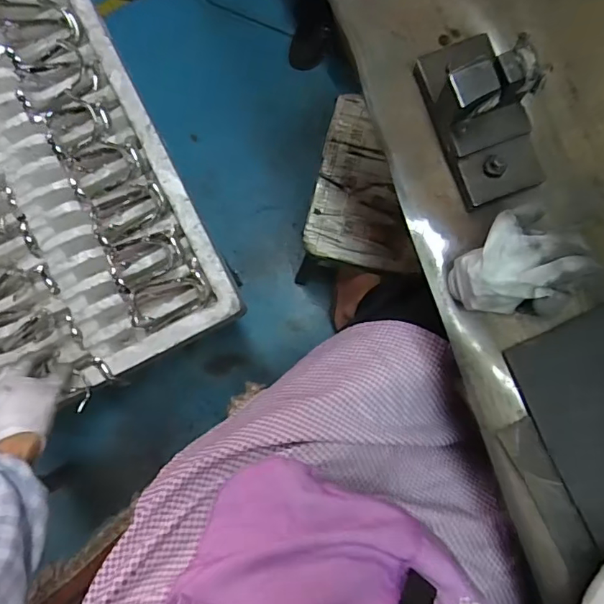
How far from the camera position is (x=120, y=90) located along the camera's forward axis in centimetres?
68.1

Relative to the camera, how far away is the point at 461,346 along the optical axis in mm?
422

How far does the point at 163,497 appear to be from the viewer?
444 millimetres

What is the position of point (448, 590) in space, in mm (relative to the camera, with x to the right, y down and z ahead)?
(110, 218, 386)

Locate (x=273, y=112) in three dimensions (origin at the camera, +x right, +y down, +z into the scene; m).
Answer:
(-0.071, -0.476, 1.286)

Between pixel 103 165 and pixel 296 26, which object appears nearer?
pixel 103 165

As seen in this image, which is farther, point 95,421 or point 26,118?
point 95,421

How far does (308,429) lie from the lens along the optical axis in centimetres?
45.9

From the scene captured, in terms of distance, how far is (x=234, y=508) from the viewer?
408mm

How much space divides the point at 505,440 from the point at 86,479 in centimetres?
103.9

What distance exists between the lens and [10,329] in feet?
2.259

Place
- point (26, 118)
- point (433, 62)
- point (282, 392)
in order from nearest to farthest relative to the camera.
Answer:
point (433, 62)
point (282, 392)
point (26, 118)

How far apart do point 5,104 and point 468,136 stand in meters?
0.607

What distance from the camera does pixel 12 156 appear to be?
68.6 cm

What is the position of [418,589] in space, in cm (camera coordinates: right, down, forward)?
(8.7, 21.4, 38.1)

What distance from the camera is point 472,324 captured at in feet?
1.400

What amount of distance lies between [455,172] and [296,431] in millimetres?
260

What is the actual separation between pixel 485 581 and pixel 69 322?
0.570m

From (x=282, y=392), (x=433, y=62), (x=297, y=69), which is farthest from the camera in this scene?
(x=297, y=69)

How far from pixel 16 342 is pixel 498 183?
0.634 m

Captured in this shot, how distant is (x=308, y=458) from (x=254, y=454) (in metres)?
0.049

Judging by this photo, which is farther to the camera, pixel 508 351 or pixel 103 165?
pixel 103 165

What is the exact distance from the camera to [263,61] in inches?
51.06
